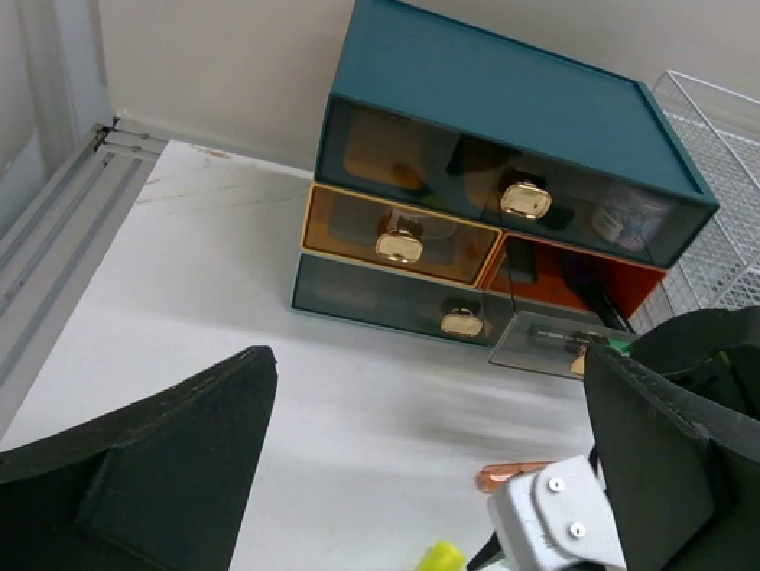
In image terms, to be aligned with the gripper, the brass drawer knob @ (525, 200) must travel to the left.
In the image, the sideways direction away from the teal drawer box @ (461, 120) for the gripper is left.
the on-screen vertical direction for getting the yellow cap @ (441, 565) to the brass drawer knob @ (525, 200) is up
The teal drawer box @ (461, 120) is the target; the vertical direction the yellow cap @ (441, 565) needs to travel in the image is up.
